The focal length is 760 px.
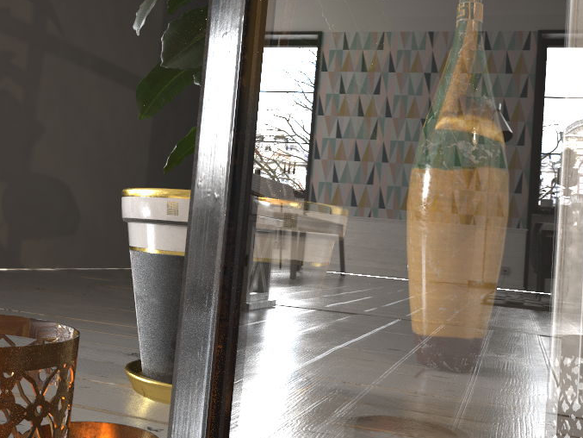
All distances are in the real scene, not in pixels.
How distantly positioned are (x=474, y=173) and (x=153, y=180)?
4.64 metres

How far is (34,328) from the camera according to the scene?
1.18 feet

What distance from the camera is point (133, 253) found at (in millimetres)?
1121

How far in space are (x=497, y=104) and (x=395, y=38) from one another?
94 mm

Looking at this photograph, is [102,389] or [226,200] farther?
[102,389]

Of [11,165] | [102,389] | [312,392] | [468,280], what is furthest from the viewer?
[11,165]

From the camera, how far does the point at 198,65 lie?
1.05 meters

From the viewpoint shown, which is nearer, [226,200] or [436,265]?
[436,265]

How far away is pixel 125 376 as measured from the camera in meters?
1.23

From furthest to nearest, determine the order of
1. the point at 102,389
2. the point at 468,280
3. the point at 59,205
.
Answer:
the point at 59,205 > the point at 102,389 > the point at 468,280

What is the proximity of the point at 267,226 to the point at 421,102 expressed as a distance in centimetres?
18

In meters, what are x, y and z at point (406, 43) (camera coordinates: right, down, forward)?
(0.06, -0.09, 0.40)

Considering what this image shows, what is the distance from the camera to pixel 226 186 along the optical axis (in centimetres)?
58

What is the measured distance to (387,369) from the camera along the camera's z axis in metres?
0.39

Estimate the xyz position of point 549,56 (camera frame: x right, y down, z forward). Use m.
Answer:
(0.11, -0.07, 0.31)

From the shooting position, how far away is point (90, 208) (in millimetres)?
4212

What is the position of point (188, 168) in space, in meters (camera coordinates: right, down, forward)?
(-0.73, -0.36, 5.35)

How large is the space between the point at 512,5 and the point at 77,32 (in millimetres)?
3926

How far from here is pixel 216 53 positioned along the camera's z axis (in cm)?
62

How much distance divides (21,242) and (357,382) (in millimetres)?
3512

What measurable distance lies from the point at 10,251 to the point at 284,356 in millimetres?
3371

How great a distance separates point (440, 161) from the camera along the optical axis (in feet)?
1.21

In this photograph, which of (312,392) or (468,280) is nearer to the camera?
(468,280)
